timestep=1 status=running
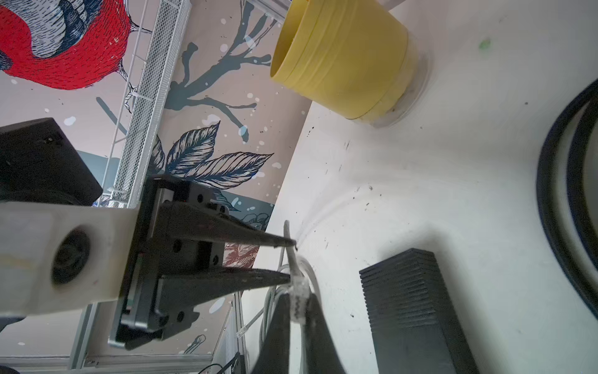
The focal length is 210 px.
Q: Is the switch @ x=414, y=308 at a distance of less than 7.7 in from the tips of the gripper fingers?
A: yes
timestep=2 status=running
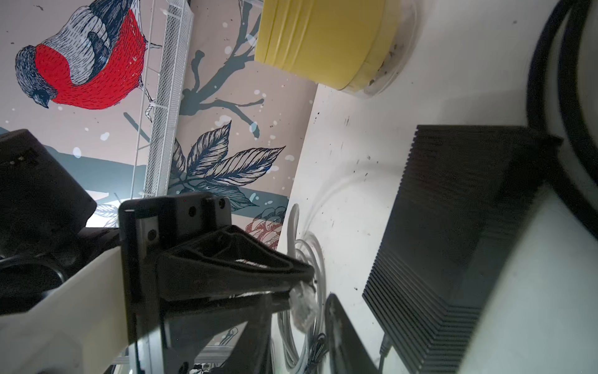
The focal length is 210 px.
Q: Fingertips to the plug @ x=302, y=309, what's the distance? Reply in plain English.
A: 0.2 in, roughly.
